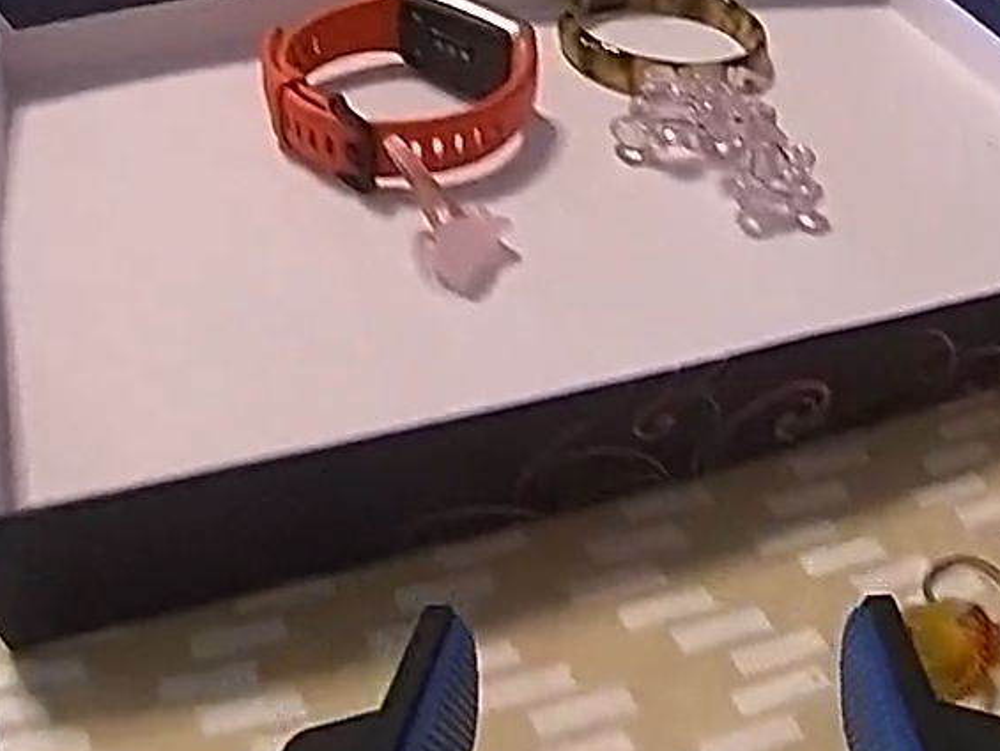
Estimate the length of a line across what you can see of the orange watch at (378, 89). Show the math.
Real size: about 6.7 cm
Edge pixels: (269, 116), (537, 51)
Size in pixels = sqrt((537 - 269)^2 + (116 - 51)^2) = 276 px
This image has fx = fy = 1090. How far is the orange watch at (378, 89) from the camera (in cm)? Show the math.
Depth = focal length * real size / size in pixels = 1090 * 6.7 / 276 = 26.5 cm
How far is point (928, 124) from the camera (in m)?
0.310
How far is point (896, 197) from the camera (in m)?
0.279
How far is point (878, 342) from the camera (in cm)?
19.4
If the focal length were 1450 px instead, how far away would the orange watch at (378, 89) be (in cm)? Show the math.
Depth = focal length * real size / size in pixels = 1450 * 6.7 / 276 = 35.2 cm
